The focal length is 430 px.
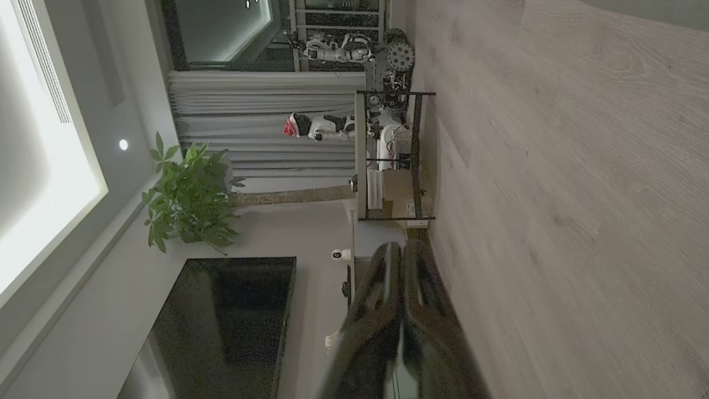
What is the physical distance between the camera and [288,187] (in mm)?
3853

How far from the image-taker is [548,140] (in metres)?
0.999

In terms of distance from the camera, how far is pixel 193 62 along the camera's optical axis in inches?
165.89

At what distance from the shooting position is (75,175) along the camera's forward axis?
371.9 centimetres

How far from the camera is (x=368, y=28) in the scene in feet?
12.982

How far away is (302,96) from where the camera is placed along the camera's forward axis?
4.015 m

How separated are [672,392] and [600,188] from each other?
1.175 feet

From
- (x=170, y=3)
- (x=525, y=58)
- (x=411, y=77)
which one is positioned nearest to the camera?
(x=525, y=58)

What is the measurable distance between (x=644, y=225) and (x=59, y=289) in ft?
11.671

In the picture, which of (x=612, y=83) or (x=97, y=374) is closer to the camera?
(x=612, y=83)

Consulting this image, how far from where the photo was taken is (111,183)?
12.811 feet

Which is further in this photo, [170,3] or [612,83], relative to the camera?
[170,3]

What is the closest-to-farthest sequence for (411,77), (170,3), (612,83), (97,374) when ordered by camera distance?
(612,83) → (97,374) → (411,77) → (170,3)

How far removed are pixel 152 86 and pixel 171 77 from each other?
18.3 centimetres

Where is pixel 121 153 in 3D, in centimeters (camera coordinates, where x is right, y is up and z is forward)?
(-205.3, 40.6, 404.5)

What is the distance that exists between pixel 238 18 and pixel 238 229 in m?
1.973

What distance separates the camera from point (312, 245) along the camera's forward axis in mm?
3227

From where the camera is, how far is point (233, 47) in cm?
414.2

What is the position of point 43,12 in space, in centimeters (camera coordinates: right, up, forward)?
(-219.2, 132.4, 319.1)

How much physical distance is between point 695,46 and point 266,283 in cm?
260.7

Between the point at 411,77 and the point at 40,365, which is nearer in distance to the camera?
the point at 40,365

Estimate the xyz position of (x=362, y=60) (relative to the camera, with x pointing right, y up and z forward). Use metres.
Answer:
(0.066, 1.090, 3.390)

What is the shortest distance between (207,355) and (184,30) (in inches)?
118.87
